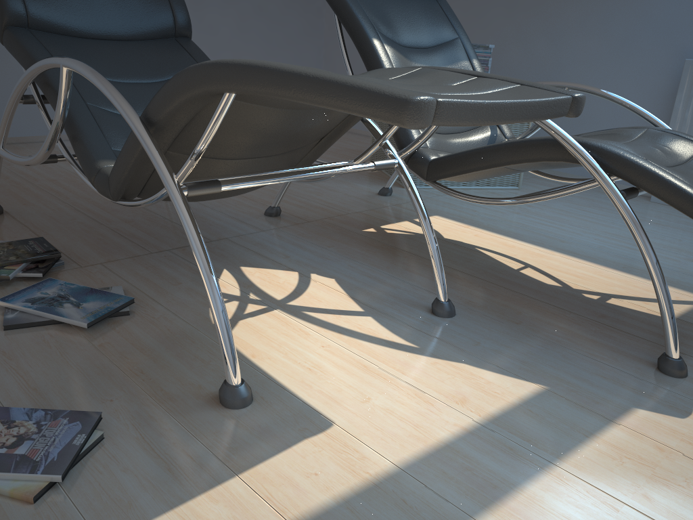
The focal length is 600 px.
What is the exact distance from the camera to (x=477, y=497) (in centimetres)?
109

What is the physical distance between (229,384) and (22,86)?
1.27 m

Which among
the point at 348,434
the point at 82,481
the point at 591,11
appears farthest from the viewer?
the point at 591,11

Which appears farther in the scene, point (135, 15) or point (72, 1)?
point (135, 15)

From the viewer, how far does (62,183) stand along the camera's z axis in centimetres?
298

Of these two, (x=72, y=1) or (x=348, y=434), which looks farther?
(x=72, y=1)

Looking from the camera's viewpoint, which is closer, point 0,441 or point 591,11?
point 0,441

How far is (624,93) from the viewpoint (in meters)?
3.63

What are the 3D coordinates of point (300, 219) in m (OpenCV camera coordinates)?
(-0.20, -0.18, 2.68)

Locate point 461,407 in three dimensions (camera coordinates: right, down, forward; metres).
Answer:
(0.26, 0.34, 1.36)

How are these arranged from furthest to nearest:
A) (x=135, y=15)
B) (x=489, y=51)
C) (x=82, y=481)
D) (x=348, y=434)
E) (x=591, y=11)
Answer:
(x=591, y=11), (x=489, y=51), (x=135, y=15), (x=348, y=434), (x=82, y=481)

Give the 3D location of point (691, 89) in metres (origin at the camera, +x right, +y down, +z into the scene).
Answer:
(1.88, -0.93, 3.27)

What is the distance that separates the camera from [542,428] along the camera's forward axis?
4.30 feet

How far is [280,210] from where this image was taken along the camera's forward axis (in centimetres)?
270

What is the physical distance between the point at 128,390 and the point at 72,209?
1.52 meters

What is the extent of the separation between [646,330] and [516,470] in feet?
2.94

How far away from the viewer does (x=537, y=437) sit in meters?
1.28

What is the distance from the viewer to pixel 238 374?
1.31 metres

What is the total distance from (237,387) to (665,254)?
6.76ft

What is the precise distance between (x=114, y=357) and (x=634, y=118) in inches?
131

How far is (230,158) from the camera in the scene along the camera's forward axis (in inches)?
66.6

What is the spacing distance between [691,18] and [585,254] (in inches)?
70.7

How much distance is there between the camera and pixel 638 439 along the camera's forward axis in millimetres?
1298
